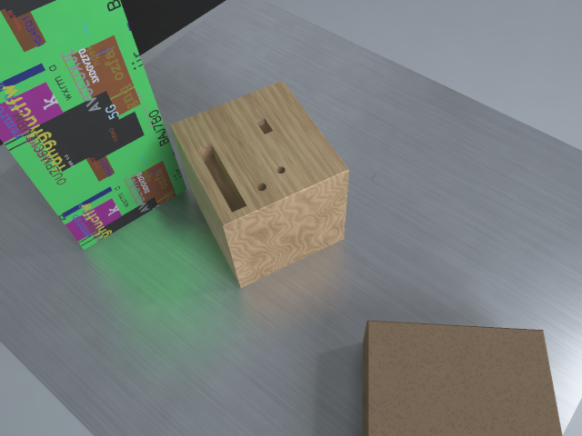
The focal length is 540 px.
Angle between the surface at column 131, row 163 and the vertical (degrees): 0
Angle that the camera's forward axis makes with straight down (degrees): 33
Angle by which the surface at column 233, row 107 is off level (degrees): 0
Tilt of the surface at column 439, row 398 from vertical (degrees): 90
